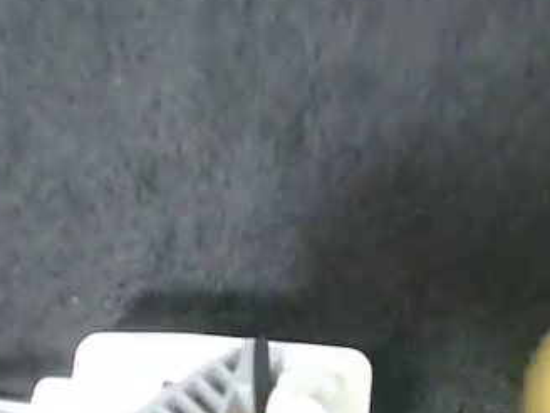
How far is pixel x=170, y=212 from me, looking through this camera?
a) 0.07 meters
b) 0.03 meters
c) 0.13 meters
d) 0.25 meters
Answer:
c
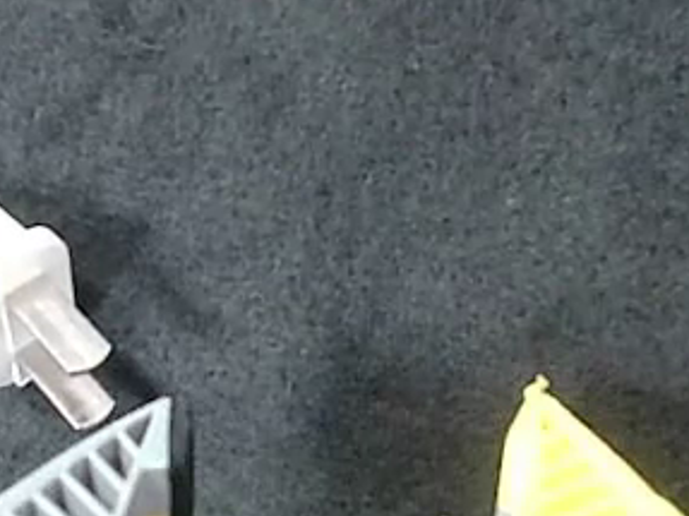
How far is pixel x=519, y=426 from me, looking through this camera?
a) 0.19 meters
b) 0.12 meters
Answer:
b
